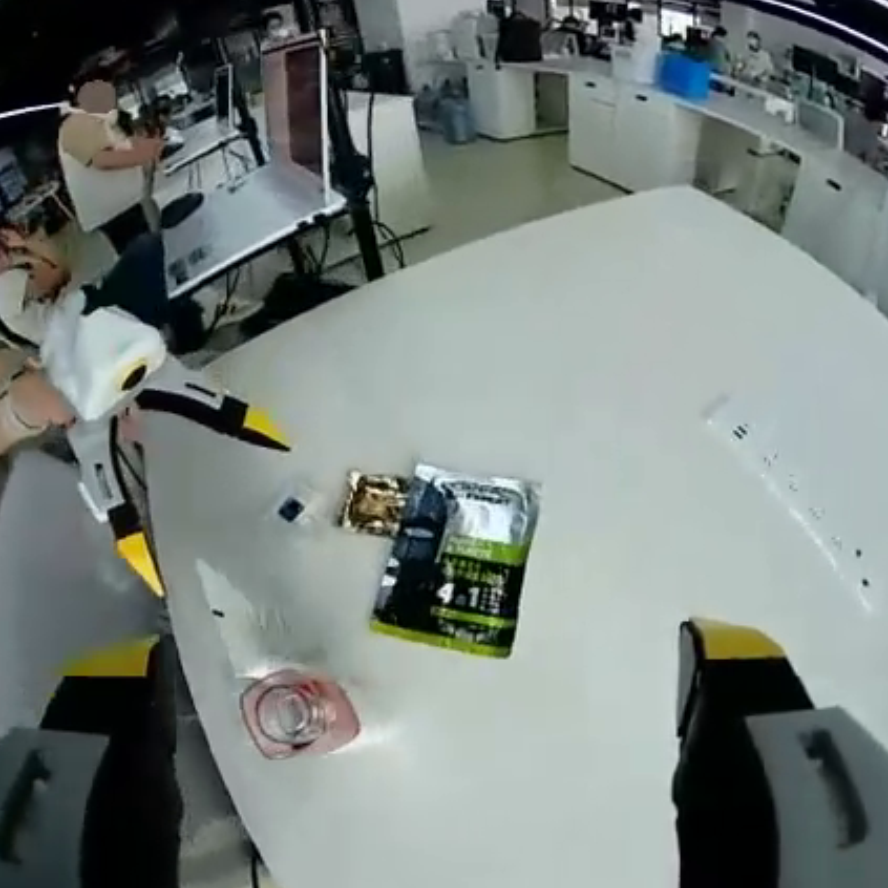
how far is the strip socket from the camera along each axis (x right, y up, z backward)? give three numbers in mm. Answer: (369, -50, -335)
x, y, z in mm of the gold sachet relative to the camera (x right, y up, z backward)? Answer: (-48, -55, -403)
